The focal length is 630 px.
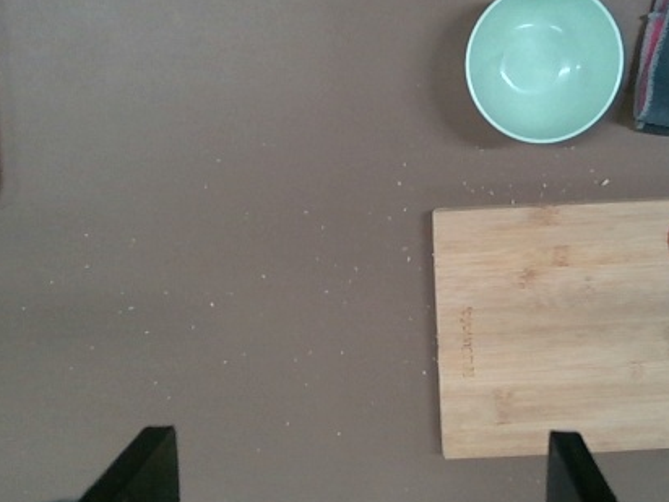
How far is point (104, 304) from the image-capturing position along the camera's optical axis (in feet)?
1.978

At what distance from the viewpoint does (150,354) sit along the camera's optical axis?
0.611 m

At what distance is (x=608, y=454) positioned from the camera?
0.584m

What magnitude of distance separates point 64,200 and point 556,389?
47.0cm

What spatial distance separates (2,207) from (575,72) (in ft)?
1.662

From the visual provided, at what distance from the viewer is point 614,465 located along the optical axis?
58.6 centimetres

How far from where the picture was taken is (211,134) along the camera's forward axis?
0.548 m

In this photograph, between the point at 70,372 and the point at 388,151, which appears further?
the point at 70,372

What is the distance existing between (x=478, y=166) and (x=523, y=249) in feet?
0.268

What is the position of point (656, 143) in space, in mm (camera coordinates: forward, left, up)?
(504, -275, 91)

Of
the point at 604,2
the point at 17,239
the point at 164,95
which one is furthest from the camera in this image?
the point at 17,239

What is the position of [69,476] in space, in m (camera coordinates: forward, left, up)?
(0.657, 0.256, -0.219)

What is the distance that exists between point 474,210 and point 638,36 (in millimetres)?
198

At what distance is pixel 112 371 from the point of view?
620mm

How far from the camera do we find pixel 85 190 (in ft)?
1.890

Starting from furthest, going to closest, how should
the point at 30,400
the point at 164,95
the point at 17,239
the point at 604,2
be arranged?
the point at 30,400 → the point at 17,239 → the point at 164,95 → the point at 604,2

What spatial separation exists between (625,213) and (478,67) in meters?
0.179

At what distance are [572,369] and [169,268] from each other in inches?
14.71

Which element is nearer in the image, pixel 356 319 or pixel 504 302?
pixel 504 302

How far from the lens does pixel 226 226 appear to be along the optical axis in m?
0.569

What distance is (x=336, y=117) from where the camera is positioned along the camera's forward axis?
53.2cm

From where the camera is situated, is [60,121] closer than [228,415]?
Yes

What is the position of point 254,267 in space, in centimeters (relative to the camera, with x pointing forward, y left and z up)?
(57.6, 7.0, -1.4)
